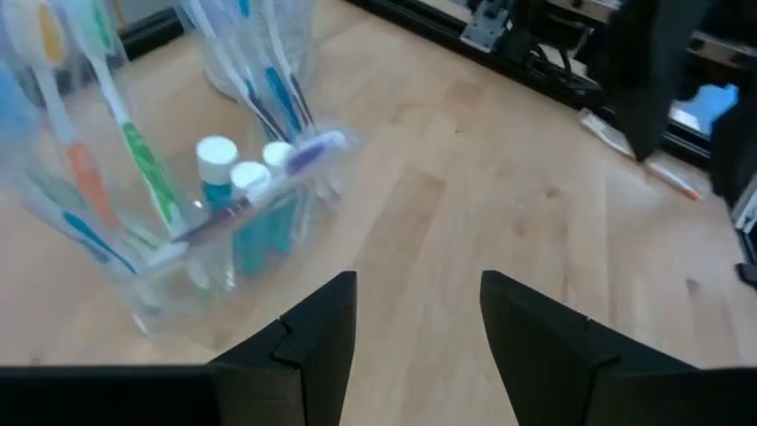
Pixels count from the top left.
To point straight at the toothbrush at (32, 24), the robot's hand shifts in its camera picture up.
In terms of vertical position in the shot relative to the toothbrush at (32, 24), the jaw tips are further down.
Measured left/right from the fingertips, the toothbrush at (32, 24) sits 0.156 m left.
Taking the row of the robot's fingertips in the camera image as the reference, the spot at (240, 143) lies above it.
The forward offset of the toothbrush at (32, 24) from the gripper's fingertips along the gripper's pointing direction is 0.079 m.
